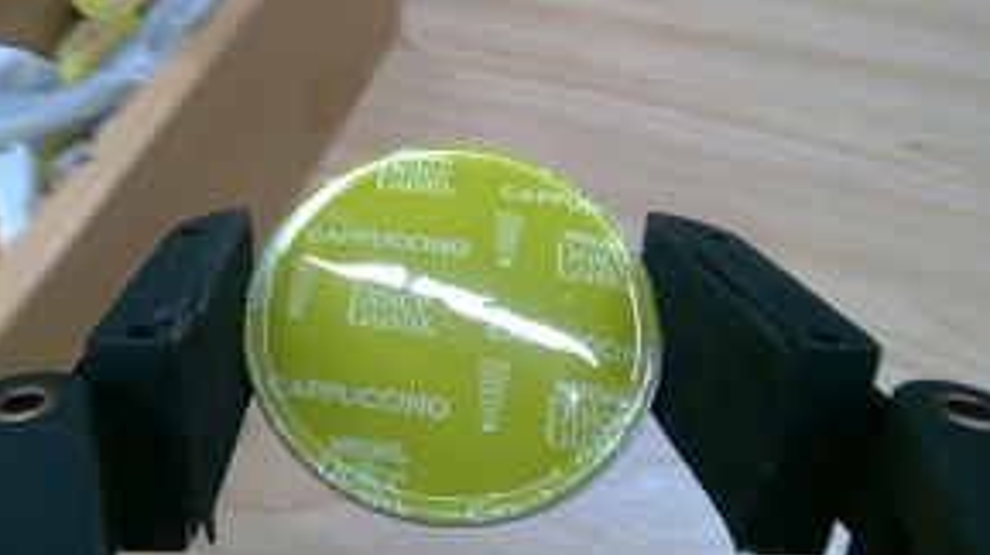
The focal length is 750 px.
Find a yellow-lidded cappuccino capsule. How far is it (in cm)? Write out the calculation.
Pixel: (453, 323)
Edges: (248, 335), (659, 335)
Apparent size = 659 - 248 = 411 px
Actual size ≈ 4.5 cm
Depth = focal length × actual size / apparent size = 750 × 4.5 / 411 = 8.2 cm
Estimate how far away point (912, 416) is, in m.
0.064
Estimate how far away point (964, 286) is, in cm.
20.8
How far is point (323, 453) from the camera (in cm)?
7.8
